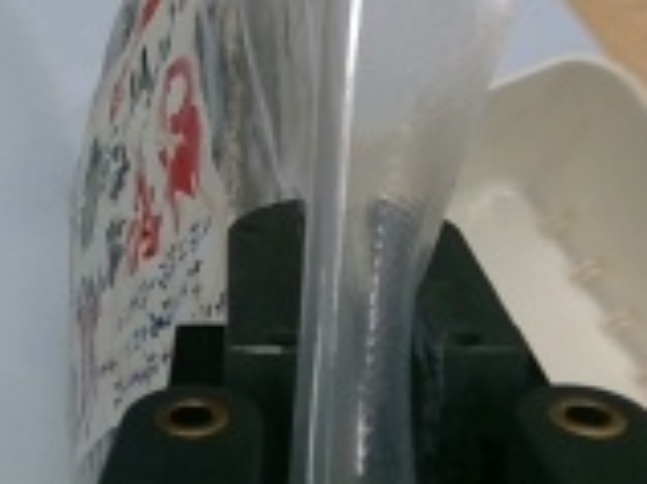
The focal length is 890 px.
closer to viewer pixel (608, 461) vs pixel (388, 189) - Pixel (608, 461).
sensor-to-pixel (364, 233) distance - 8.9 centimetres.
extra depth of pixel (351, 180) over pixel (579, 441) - 2.2 centimetres.
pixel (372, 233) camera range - 8.9 centimetres.
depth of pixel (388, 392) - 8.0 centimetres.
